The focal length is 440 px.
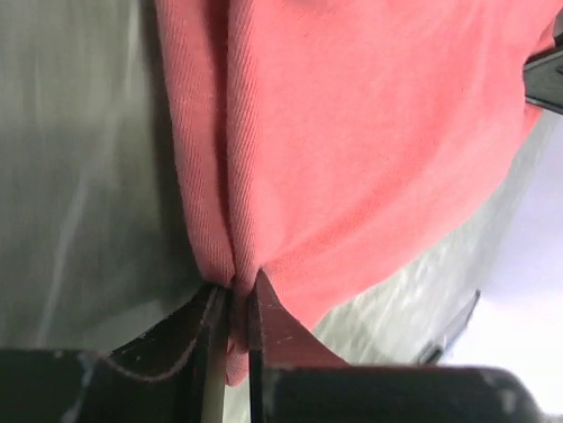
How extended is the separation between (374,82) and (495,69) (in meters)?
0.117

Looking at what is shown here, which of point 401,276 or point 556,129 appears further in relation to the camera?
point 556,129

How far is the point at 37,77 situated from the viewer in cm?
8.2

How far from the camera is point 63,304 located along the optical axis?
0.353ft

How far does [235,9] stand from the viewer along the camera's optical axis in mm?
105

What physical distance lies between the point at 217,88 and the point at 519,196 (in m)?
0.668

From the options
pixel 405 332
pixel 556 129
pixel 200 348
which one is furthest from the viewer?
pixel 556 129

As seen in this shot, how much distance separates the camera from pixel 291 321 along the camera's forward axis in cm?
9.7

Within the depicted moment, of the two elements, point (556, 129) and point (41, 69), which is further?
point (556, 129)

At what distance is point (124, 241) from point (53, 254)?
0.019 meters

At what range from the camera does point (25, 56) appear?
79 millimetres

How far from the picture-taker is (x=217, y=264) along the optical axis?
0.132 m

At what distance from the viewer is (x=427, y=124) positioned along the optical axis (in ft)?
0.670

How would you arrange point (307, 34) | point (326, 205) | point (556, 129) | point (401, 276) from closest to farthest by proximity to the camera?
point (307, 34), point (326, 205), point (401, 276), point (556, 129)

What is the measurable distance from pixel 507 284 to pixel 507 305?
1.58 inches

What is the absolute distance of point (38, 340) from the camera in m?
0.106

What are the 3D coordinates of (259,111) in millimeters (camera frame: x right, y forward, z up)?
(-6, 121, 27)

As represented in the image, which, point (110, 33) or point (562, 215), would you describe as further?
point (562, 215)

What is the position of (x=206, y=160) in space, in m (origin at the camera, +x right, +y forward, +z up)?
(-0.020, 0.118, 0.014)

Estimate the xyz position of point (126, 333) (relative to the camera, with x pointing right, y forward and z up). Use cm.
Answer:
(-4.7, 12.9, -3.7)

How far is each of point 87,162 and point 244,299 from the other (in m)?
0.050

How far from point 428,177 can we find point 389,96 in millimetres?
61

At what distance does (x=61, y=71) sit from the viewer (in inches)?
3.36
